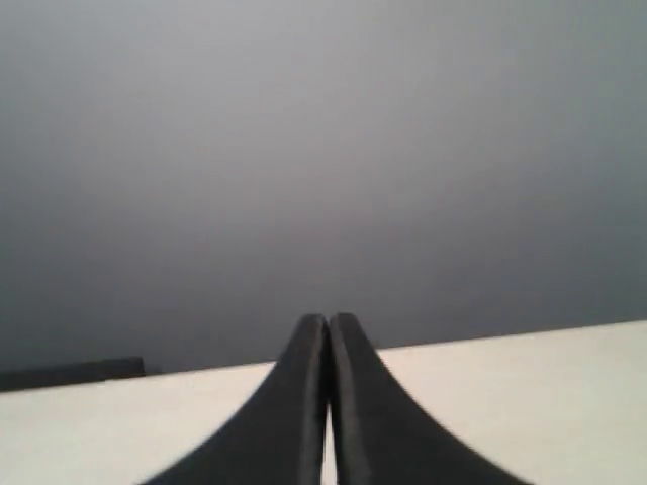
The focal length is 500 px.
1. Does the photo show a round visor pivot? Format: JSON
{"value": false}
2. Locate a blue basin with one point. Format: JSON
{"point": null}
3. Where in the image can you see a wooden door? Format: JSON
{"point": null}
